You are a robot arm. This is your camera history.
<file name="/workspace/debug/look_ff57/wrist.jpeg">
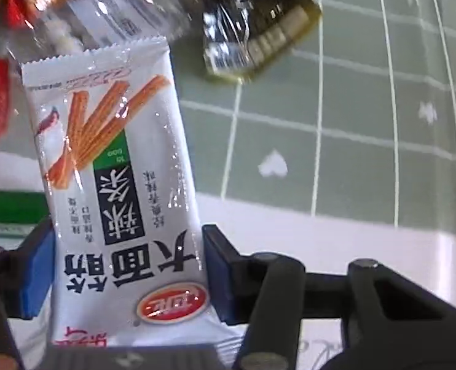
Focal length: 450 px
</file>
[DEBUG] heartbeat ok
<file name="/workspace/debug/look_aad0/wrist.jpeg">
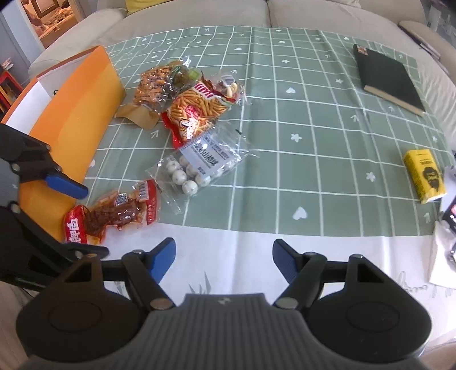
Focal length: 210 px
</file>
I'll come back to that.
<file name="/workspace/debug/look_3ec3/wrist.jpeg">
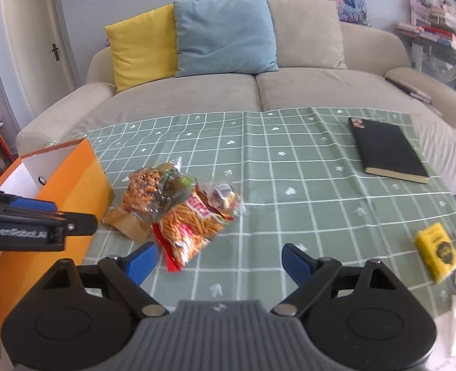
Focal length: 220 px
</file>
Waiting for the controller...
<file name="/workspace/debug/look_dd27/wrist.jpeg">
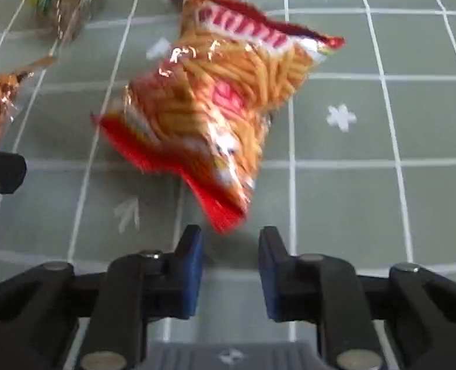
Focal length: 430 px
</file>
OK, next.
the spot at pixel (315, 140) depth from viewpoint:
7.5 inches
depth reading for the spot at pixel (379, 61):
8.1 inches
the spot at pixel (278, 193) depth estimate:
7.1 inches
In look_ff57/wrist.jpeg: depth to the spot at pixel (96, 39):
9.1 inches
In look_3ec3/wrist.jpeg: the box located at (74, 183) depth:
9.7 inches
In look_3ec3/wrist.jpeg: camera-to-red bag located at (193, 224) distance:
9.2 inches
